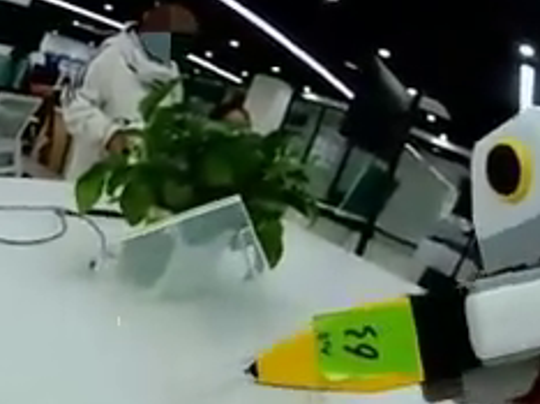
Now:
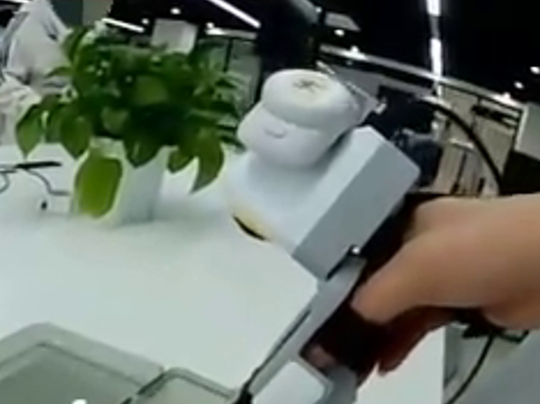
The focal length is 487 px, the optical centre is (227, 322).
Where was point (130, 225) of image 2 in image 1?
[173, 302]
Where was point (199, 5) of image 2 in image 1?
[298, 68]
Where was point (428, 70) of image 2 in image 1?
hidden
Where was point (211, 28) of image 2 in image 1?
[307, 93]
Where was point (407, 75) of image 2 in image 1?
hidden
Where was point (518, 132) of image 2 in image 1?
out of view
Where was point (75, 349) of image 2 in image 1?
out of view
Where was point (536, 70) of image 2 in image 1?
out of view
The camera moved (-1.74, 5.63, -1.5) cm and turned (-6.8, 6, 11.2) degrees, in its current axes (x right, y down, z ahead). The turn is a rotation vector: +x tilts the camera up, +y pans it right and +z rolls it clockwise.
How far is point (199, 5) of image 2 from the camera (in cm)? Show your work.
In image 1: (298, 68)
Lens distortion: too large to triangulate
Depth ~ 490.4 cm
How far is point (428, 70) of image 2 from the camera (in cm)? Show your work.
In image 1: hidden, so can't triangulate
Depth ~ 520.5 cm
